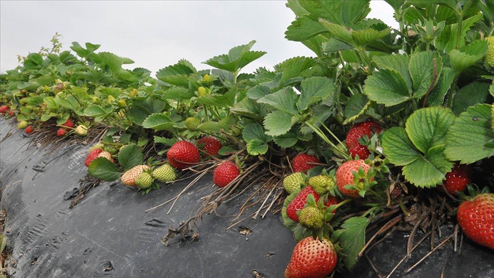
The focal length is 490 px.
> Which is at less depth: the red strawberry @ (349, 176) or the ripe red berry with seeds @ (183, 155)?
red strawberry
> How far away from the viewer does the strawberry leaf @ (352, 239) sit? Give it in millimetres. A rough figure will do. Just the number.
410
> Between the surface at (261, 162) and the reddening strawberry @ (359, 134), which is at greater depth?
surface at (261, 162)
